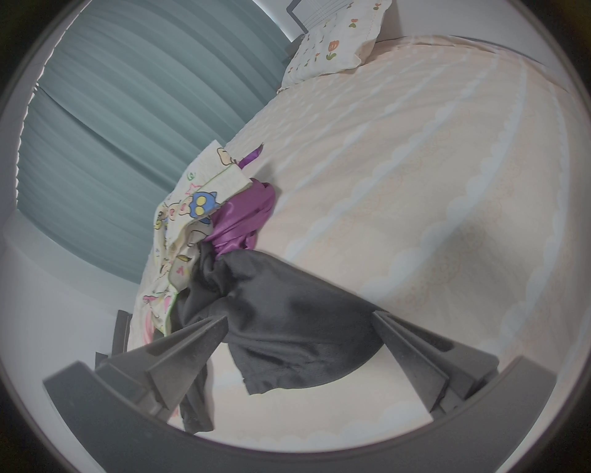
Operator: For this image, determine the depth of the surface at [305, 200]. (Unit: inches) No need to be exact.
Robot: 7
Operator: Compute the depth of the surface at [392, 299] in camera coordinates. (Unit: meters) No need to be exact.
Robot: 0.09
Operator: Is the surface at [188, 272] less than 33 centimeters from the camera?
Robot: yes
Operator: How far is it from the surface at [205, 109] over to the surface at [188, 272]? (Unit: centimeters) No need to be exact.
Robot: 138
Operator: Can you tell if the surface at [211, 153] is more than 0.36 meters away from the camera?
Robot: no
